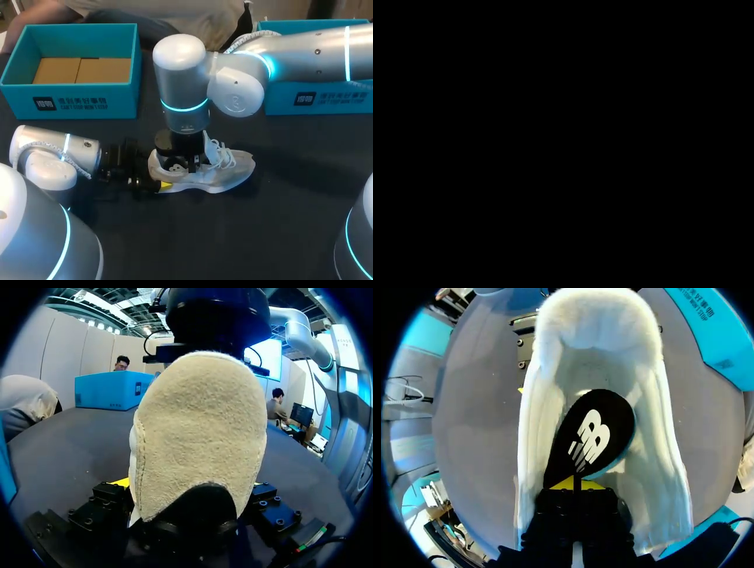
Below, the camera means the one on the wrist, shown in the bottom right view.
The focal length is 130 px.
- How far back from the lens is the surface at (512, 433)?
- Approximately 0.153 metres
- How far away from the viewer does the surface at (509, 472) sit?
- Approximately 0.158 metres
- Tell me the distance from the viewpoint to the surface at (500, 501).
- Approximately 0.167 metres
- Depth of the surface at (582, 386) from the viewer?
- Approximately 0.135 metres
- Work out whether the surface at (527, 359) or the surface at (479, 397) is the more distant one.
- The surface at (479, 397)
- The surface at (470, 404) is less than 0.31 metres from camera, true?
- Yes
